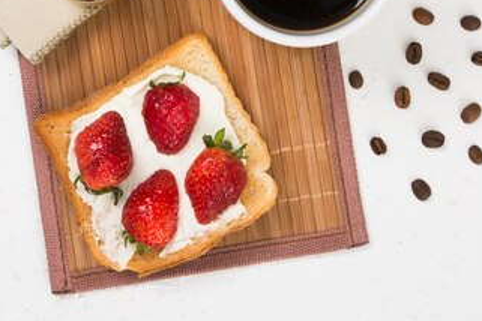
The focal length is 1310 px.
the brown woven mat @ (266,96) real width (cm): 14.4
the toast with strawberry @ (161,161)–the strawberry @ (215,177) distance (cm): 3.1
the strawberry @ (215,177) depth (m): 0.645
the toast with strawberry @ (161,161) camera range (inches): 25.9
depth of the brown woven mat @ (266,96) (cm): 68.4
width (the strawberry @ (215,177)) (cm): 2.9
